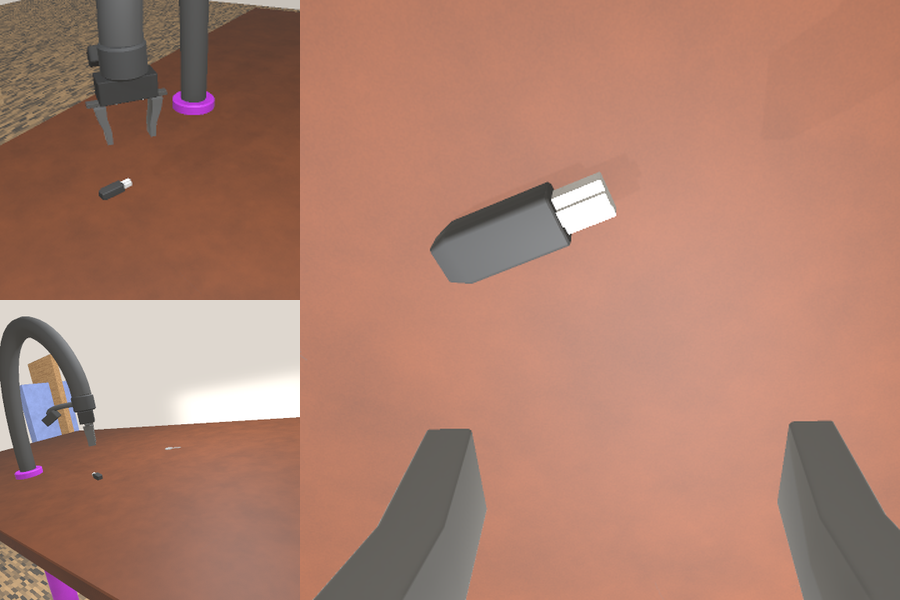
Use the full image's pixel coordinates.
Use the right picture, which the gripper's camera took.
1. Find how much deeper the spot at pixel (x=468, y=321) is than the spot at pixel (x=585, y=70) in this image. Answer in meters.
0.041
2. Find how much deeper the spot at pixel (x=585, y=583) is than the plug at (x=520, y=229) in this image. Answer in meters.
0.103
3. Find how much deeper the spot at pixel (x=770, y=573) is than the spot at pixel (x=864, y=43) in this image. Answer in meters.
0.114
